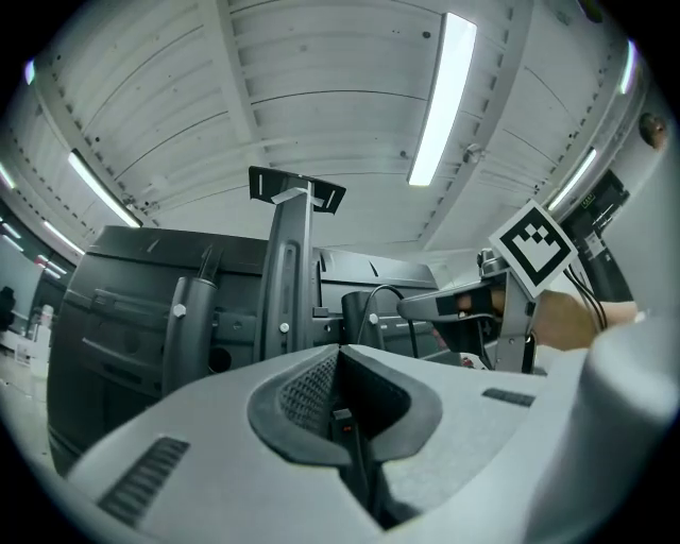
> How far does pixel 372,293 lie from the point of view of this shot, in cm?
approx. 22 centimeters
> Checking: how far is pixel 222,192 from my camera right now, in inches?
approx. 56 inches
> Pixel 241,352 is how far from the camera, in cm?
approx. 17 centimeters
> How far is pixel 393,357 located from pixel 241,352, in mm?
approx. 183 millimeters
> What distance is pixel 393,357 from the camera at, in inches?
approx. 3 inches
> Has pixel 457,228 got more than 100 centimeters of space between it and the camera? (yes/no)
yes
